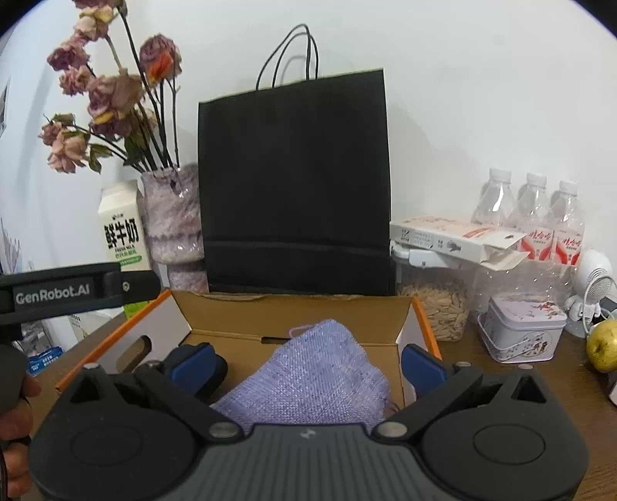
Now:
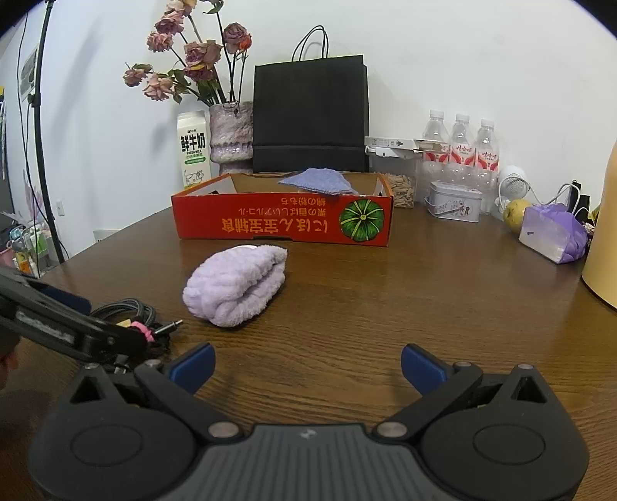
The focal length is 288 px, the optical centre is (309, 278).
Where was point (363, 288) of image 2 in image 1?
out of view
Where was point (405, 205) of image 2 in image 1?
[451, 338]
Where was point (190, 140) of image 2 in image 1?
[116, 230]
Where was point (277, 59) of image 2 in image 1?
[237, 86]
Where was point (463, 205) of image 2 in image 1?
[540, 342]
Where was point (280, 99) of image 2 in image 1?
[238, 159]
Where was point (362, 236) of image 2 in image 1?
out of view
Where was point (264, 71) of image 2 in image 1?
[212, 112]
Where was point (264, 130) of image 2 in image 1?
[218, 215]
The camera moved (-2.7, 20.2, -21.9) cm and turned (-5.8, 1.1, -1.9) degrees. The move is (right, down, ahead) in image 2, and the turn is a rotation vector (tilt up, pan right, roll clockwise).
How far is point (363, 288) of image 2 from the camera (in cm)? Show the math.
Same point in image 1: out of view, so can't triangulate
Depth ≈ 28.6 cm
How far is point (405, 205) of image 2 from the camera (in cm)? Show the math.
Same point in image 1: (451, 338)
Lens distortion: too large to triangulate
Depth ≈ 56.4 cm
